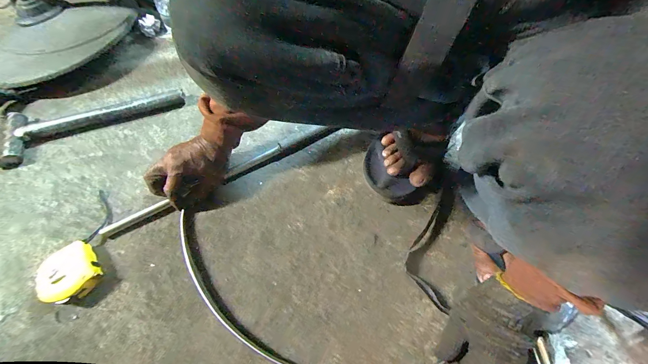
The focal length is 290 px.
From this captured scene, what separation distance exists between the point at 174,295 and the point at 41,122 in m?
0.418

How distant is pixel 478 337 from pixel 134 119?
2.104ft

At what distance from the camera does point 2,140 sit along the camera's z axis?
0.489 meters

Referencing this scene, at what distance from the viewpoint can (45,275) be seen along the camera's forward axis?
0.380 m

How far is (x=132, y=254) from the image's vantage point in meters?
0.432

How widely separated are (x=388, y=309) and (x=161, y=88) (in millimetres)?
577

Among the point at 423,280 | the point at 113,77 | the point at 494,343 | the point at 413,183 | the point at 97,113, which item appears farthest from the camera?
the point at 113,77

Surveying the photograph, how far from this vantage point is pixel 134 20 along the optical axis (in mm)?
626

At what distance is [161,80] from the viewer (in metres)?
0.592

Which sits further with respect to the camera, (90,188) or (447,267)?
(90,188)

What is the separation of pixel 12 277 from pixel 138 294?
0.625 feet

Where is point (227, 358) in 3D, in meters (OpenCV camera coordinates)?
(-0.123, 0.226, 0.371)

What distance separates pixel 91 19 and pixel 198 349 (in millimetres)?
661

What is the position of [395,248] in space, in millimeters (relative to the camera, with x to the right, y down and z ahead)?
(110, 102, 446)

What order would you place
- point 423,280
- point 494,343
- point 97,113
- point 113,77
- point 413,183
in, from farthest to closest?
point 113,77, point 97,113, point 413,183, point 423,280, point 494,343

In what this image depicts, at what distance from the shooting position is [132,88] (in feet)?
1.879

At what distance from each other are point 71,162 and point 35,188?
0.066 m

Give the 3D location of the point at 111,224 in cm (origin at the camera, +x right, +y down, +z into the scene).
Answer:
(-32.2, 6.4, 44.0)

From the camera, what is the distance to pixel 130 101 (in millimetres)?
543

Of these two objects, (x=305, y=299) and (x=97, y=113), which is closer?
(x=305, y=299)

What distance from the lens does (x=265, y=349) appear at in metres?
0.370

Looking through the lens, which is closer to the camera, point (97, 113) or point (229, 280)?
point (229, 280)

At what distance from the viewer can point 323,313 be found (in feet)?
1.308
